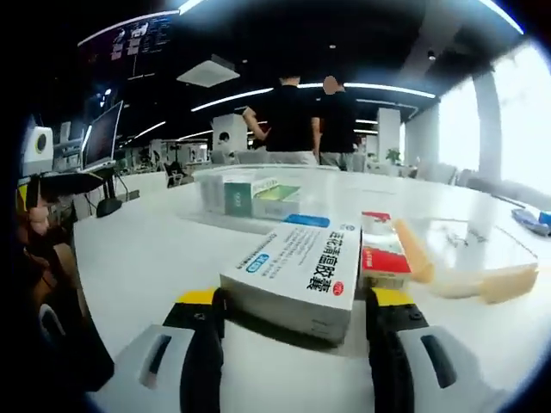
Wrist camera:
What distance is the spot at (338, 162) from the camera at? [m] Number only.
1.677

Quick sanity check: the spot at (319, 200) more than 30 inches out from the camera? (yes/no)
No.

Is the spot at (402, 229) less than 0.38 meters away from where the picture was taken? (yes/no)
Yes.

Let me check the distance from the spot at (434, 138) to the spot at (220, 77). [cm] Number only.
529.6

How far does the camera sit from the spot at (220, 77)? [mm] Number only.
2527

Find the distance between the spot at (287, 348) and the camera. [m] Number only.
0.084

